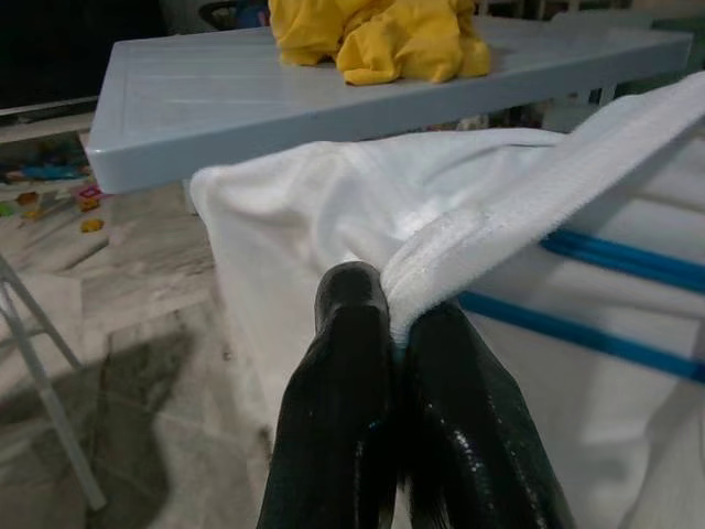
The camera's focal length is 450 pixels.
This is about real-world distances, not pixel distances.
Q: For the log: distance between the point at [292, 213] and the point at [228, 336]? A rough figure will do.
A: 1.12 m
Q: If I drew a straight line from the point at [304, 19] to the point at [197, 355], how long would it be? A rough figure will do.
A: 0.86 m
Q: Compared with the point at [334, 22], is the point at [171, 452] farther from the camera? Reply YES or NO.
A: YES
Q: Give me the range from the camera to the point at [197, 355]. A rough figure will do.
A: 1.14 m
Q: Let me know the depth of the point at [133, 374]. A rough figure will do.
A: 1.09 m
Q: Range to the point at [228, 336]? A rough figure will do.
A: 1.19 m
